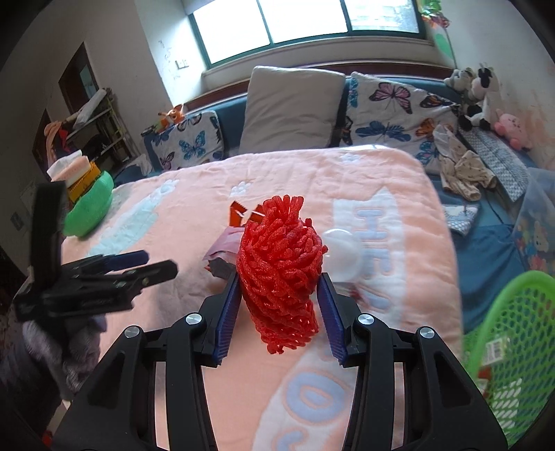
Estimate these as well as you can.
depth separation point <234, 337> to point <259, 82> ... 29 in.
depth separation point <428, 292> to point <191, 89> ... 51 in.
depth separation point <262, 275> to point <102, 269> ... 3 in.
